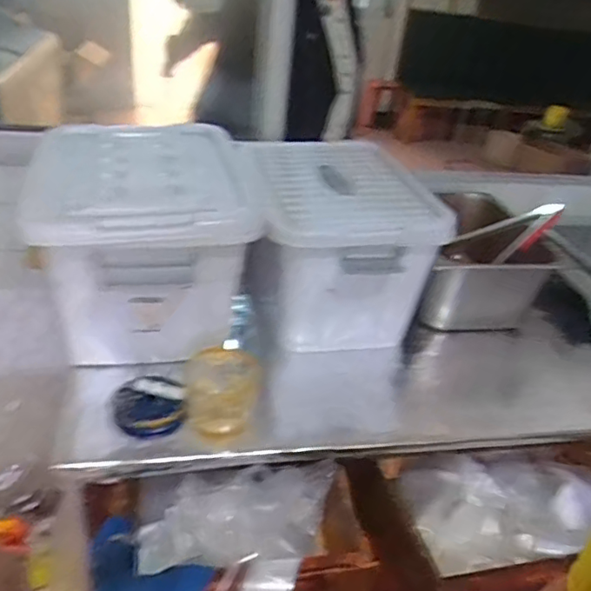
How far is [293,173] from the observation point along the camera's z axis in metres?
0.994

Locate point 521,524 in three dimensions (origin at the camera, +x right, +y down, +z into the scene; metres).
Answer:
(0.331, 0.335, 0.834)

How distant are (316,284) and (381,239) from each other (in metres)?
0.116

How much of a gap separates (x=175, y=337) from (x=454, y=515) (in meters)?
0.497

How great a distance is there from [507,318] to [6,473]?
992 mm

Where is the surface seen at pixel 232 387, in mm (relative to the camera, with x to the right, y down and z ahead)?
(-86, 126, 781)

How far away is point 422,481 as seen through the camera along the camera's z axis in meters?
0.889

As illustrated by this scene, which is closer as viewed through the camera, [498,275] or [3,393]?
[498,275]

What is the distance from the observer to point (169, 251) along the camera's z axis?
2.354 ft

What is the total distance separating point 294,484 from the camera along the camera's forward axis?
0.802 meters

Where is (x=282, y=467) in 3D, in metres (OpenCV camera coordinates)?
(-0.017, 0.232, 0.770)

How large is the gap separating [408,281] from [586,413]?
0.479m

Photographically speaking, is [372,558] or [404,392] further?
[404,392]

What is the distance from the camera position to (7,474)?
1054mm

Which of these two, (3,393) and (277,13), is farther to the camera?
(3,393)

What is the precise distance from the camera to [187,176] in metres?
0.868

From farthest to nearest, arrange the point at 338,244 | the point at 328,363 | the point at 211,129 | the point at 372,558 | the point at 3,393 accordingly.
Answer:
the point at 3,393 > the point at 211,129 > the point at 328,363 > the point at 338,244 > the point at 372,558

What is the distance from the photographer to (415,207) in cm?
94.8

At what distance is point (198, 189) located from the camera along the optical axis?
83.5 centimetres

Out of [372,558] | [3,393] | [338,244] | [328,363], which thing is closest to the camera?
[372,558]

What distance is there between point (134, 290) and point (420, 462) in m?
0.518

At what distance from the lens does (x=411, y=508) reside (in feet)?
2.765

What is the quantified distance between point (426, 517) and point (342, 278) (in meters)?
0.370
